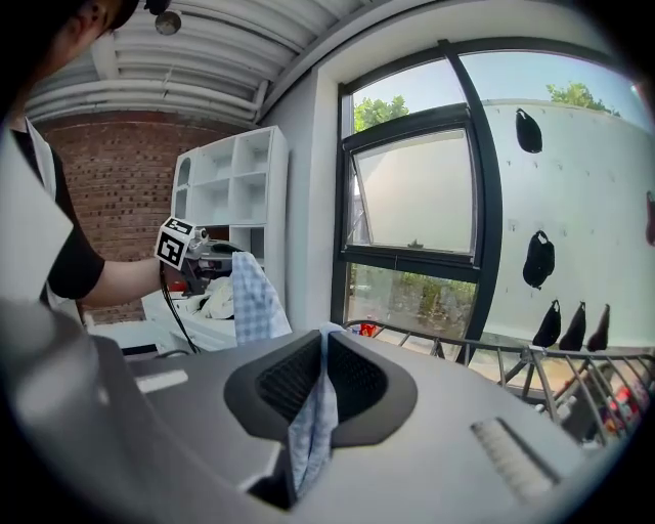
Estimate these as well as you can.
Please verify whether the lens is less than 190 cm from the spot at pixel (228, 172). Answer yes or no. -> yes
From the camera, how far is the spot at pixel (338, 126) (cm)? Digits only. -> 98.5
Am I right that the spot at pixel (188, 223) is closer to the camera than the spot at pixel (290, 288), or not? Answer yes or no. -> yes
how far away is the spot at pixel (442, 310) from the camera in this shot
Answer in cm. Digits only. -> 73.9
So how far is the spot at pixel (228, 172) from the spot at pixel (188, 223) (cm)? Digits only. -> 116.3
